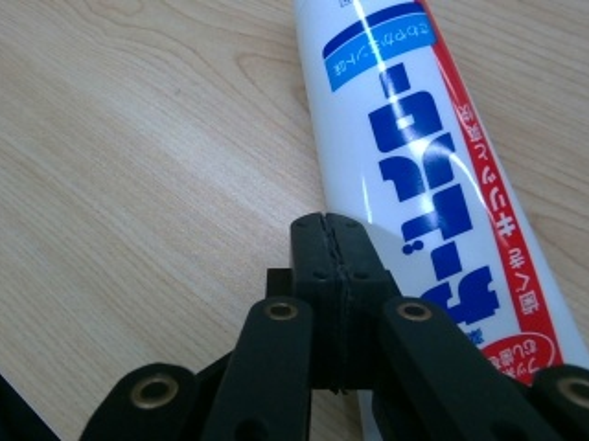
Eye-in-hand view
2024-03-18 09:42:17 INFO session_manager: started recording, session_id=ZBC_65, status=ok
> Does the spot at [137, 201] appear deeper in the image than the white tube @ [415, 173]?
yes
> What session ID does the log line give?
ZBC_65
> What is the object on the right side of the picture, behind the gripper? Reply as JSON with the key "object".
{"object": "white tube with Japanese writing"}
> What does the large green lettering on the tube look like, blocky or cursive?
The large lettering is blocky, but it is blue rather than green.
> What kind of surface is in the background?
A light wood-grain surface
